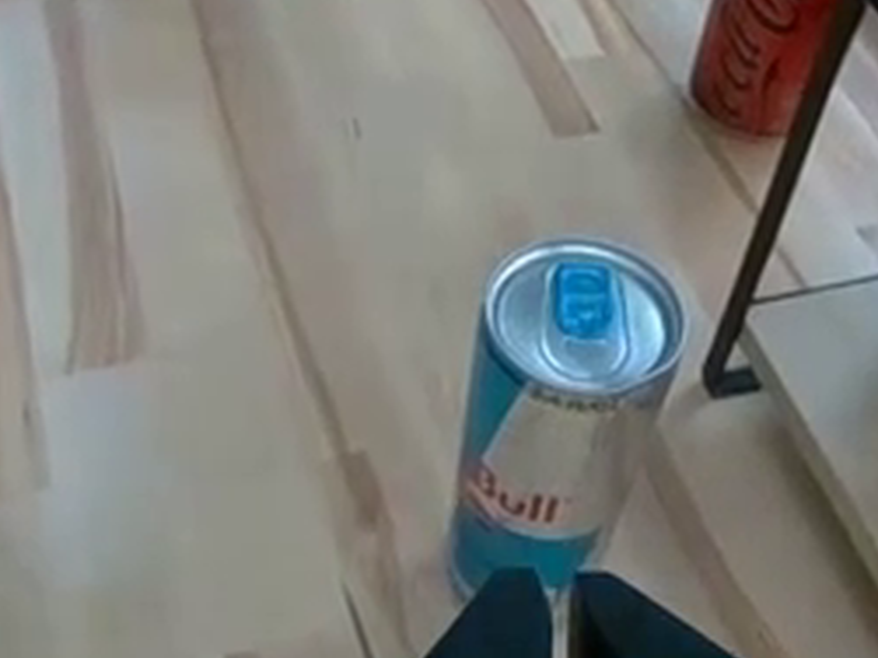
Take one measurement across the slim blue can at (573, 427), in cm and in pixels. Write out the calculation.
Actual size ≈ 4.6 cm
Edge pixels: (467, 411), (640, 437)
Size in pixels = √((640 - 467)² + (437 - 411)²) = 175 px
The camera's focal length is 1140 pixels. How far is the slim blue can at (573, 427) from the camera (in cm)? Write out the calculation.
Distance from the camera = focal length × actual size / size in pixels = 1140 × 4.6 / 175 = 30.0 cm
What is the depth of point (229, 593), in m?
0.380
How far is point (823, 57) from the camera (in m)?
0.333
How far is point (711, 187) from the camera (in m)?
0.516
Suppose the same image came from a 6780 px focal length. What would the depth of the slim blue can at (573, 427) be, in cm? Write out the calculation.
Distance from the camera = focal length × actual size / size in pixels = 6780 × 4.6 / 175 = 178.2 cm
